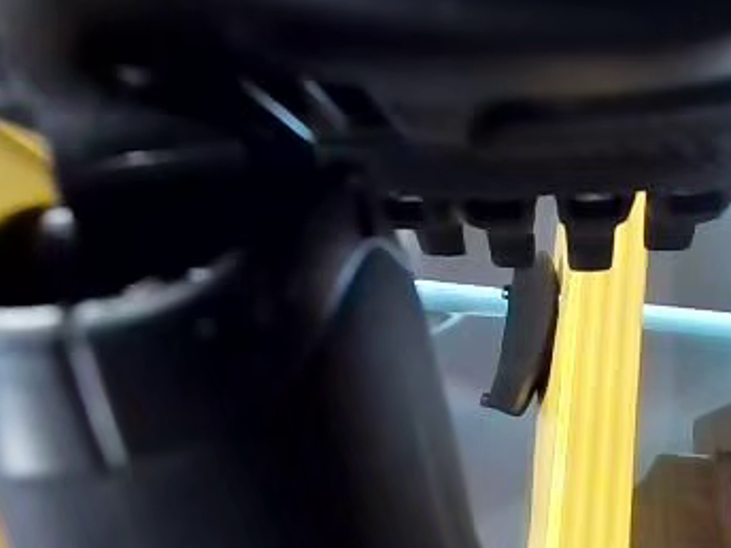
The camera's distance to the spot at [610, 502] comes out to 14.2 in.
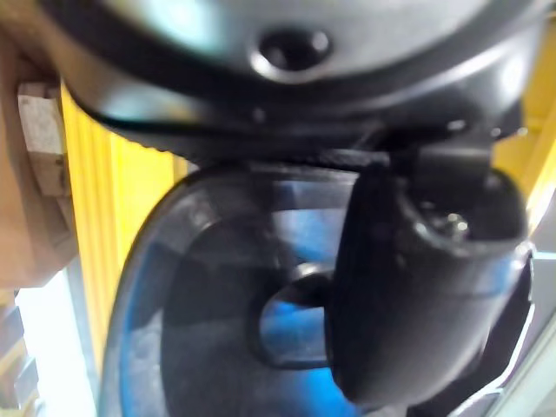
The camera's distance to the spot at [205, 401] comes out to 3.3 in.
